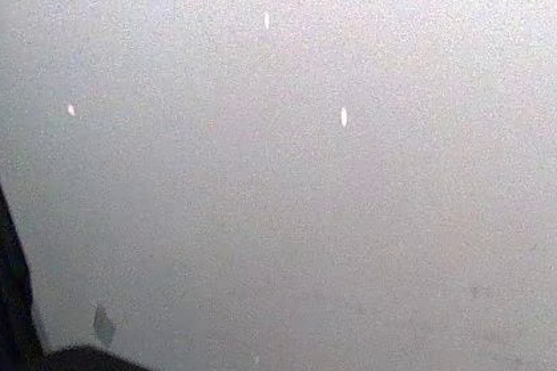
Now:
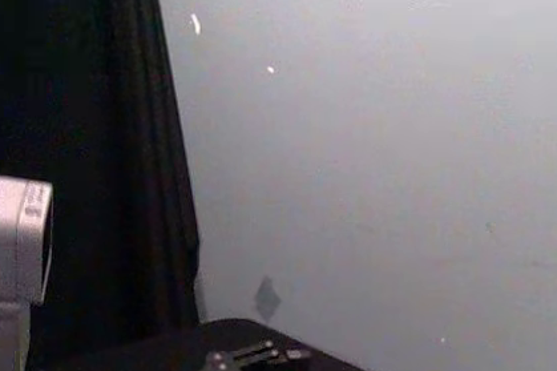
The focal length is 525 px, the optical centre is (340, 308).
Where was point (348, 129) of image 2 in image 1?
[151, 172]
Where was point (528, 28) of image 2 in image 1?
[283, 101]
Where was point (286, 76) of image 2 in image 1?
[87, 116]
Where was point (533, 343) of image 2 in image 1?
[324, 362]
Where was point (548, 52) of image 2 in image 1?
[300, 123]
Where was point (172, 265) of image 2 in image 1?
[1, 295]
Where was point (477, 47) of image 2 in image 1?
[247, 111]
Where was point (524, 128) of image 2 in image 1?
[292, 184]
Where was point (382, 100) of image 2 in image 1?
[176, 148]
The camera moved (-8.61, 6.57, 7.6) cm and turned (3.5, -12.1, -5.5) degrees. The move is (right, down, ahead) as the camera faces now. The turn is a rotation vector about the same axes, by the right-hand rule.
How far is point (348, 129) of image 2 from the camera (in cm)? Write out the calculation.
In image 1: (151, 172)
Lens distortion: small
Without the rotation = (151, 172) rotated by (-3.5, 12.1, 5.5) degrees = (282, 200)
Shift in y = 200 - 129 = 71 px
Pixels from centre = 200 - 308 = -108 px
Depth = (focal length · move down - pixels from centre · move ahead) / shift = (525 · 6.57 - (-108) · 7.6) / 71 = (3449.25 - (-820.8)) / 71 = 4270.05 / 71 = 60.1 cm
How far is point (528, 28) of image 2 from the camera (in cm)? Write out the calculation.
In image 1: (283, 101)
Lens distortion: small
Without the rotation = (283, 101) rotated by (-3.5, 12.1, 5.5) degrees = (412, 138)
Shift in x = 412 - 528 = -116 px
Pixels from centre = 412 - 340 = 72 px
Depth = (focal length · move right - pixels from centre · move ahead) / shift = (525 · (-8.61) - 72 · 7.6) / (-116) = (-4520.25 - 547.2) / (-116) = -5067.45 / (-116) = 43.7 cm
